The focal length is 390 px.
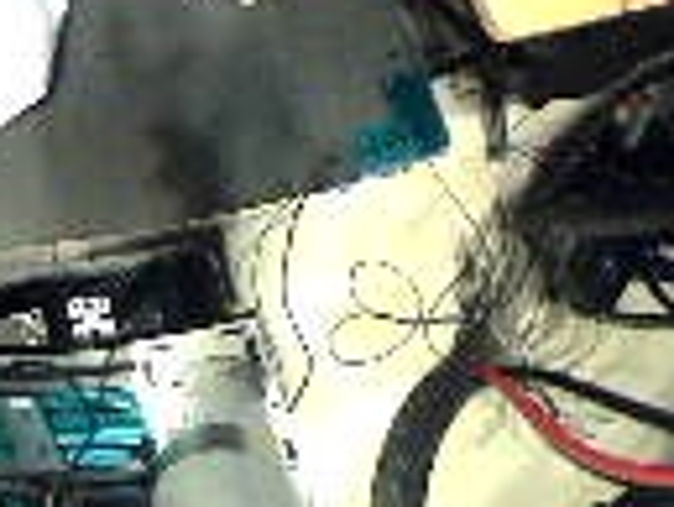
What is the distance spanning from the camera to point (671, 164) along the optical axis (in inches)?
48.46

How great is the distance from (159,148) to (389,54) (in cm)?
24.8

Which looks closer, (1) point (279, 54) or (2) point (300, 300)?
(1) point (279, 54)

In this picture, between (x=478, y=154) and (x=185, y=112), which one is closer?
(x=185, y=112)

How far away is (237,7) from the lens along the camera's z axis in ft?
1.07

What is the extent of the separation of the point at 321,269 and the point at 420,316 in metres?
0.34

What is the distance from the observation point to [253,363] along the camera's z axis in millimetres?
430

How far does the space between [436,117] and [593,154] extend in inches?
40.40

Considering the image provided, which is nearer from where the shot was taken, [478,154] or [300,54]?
[300,54]

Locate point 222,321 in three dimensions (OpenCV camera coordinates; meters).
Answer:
(-0.116, 0.076, 0.433)

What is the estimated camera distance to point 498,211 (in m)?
1.31

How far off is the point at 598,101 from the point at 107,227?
179.8cm

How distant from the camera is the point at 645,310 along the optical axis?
156.1cm

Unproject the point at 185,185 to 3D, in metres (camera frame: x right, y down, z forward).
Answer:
(-0.130, -0.050, 0.333)

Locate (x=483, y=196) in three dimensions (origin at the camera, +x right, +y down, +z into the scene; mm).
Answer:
(487, -165, 1302)

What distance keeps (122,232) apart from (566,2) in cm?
63.7

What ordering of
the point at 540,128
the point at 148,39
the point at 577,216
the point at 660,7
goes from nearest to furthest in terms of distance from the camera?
1. the point at 148,39
2. the point at 660,7
3. the point at 577,216
4. the point at 540,128

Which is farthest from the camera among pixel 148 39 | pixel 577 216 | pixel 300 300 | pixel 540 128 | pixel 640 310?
pixel 640 310

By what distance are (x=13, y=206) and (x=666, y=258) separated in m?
1.70

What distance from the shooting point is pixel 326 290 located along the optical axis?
3.954 feet

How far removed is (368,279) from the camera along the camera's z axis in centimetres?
123.5

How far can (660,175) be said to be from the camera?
1211 millimetres

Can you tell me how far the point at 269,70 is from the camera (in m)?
0.34
